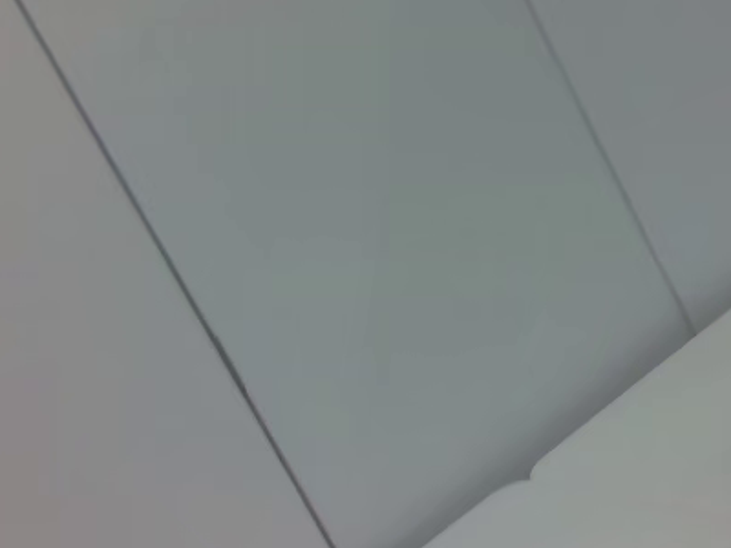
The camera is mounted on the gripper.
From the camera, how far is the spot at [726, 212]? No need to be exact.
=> around 1.03 m
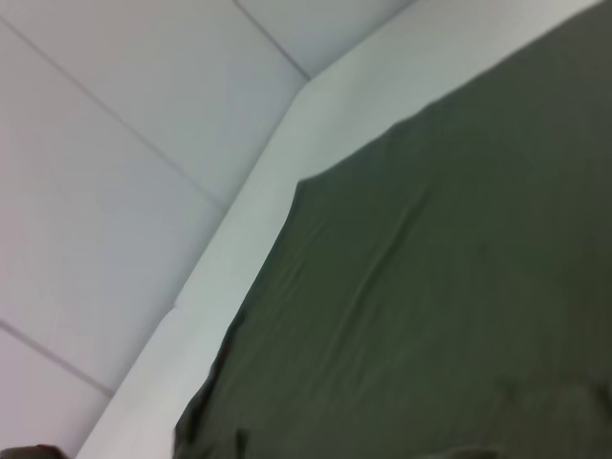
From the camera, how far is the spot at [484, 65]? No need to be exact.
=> around 0.66 m
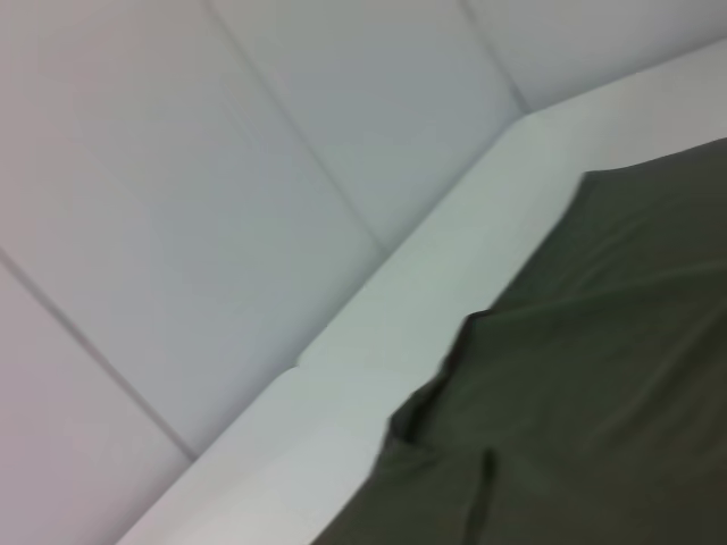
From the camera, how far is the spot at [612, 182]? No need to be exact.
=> around 0.73 m
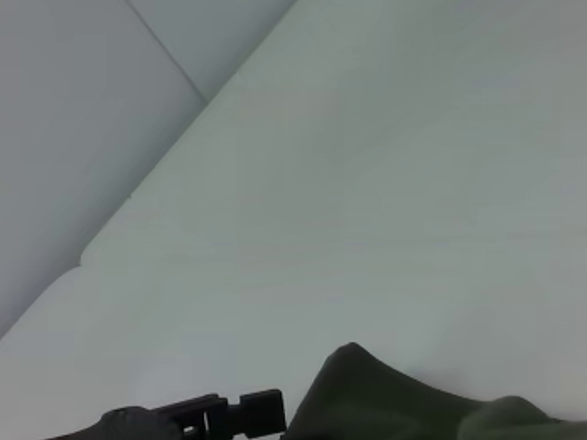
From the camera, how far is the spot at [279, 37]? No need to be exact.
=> around 1.03 m
